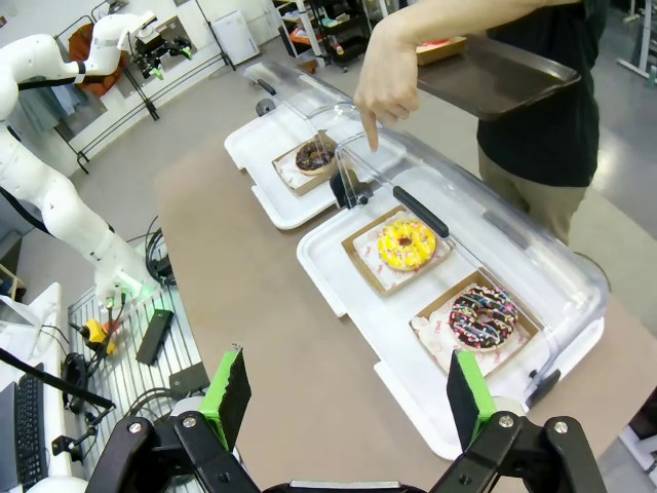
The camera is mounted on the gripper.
<question>Quick one: how much further out is pixel 302,154 than pixel 561,103? (Unit: centimetres) Number only.</question>
<answer>29.4</answer>
<question>Quick one: how much further out is pixel 70,121 than pixel 346,215? (Unit: centimetres) Number only.</question>
<answer>251.3</answer>
<question>Quick one: how much further out is the bare table at pixel 277,307 than pixel 555,475? (Unit: centimetres) Number only.</question>
<answer>55.8</answer>
<question>Give the depth of pixel 43,263 relative to the camera. (Unit: centimetres) Number only.</question>
<answer>278.7</answer>
<question>Is pixel 335,59 less than 600 centimetres out from the lens?</question>
<answer>yes</answer>
